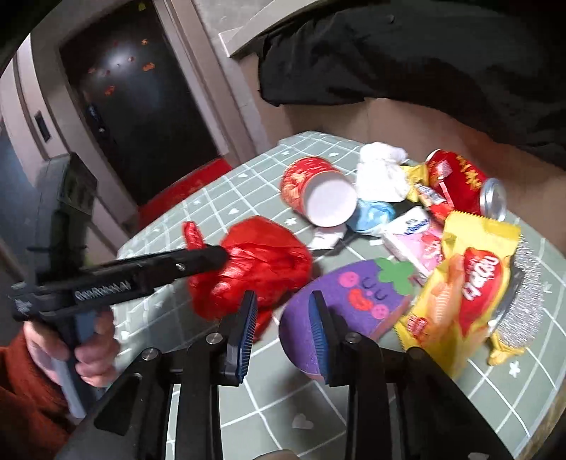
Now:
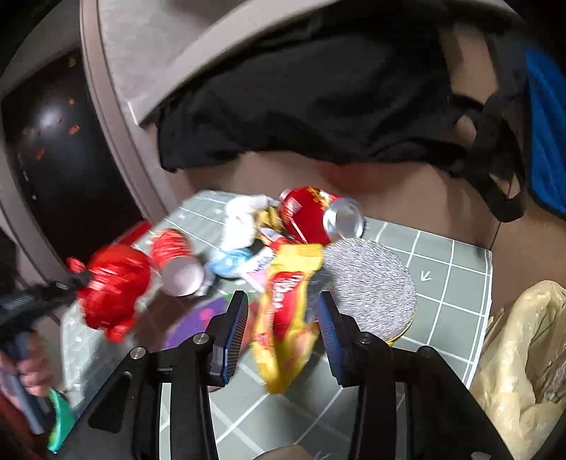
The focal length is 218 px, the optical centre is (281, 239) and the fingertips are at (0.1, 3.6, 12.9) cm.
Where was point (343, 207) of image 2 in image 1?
[496, 188]
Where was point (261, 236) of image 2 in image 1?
[418, 194]
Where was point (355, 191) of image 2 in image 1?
[496, 173]
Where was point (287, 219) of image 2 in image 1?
[436, 181]
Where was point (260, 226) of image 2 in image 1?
[414, 182]
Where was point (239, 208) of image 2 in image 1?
[377, 155]
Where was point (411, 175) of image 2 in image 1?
[552, 179]
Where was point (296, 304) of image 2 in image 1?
[494, 295]
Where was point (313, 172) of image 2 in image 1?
[456, 138]
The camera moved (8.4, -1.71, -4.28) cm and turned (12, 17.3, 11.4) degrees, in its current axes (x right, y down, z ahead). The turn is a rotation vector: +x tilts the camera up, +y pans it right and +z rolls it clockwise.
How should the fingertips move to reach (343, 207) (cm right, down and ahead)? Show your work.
Match in image 1: (496, 188)
Lens distortion: too large to triangulate
Depth: about 24.3 cm
Right of the camera: about 7.1 cm
Down from the camera: about -3.7 cm
From the fingertips = (right, down, depth) - fingertips = (7.1, -3.7, 24.3) - (0.1, 3.6, 12.9) = (7.0, -7.3, 11.4) cm
Would the fingertips close on that exact spot? no
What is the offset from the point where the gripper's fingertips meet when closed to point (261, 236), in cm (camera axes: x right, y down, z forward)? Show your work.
Match in image 1: (418, 194)
Lens distortion: too large to triangulate
Depth: about 25.6 cm
Right of the camera = (x - centre x) * depth / focal length = (261 - 281) * 25.6 / 218 = -2.3 cm
Down from the camera = (y - centre y) * depth / focal length = (236 - 239) * 25.6 / 218 = -0.4 cm
From the fingertips = (right, down, depth) - fingertips = (-2.3, -0.4, 25.6) - (0.1, 3.6, 12.9) = (-2.4, -4.0, 12.7) cm
Would the fingertips close on that exact spot? no
